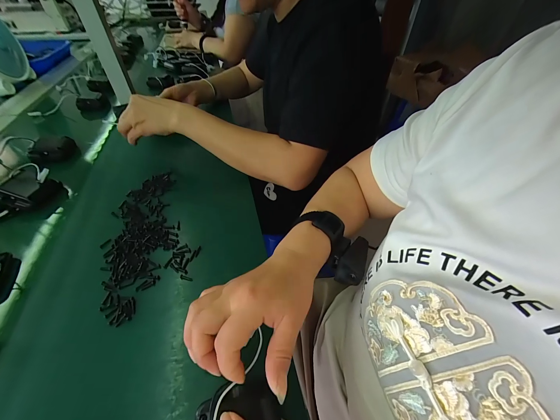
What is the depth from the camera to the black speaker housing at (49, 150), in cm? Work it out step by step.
Edge pixels: (27, 153), (78, 148)
Real size parallel to the image plane ~ 10.7 cm
Apparent size = sqrt((78 - 27)**2 + (153 - 148)**2) = 51 px
Focal length ~ 240 px
Distance = focal length * real size / apparent size = 240 * 10.7 / 51 = 50.4 cm
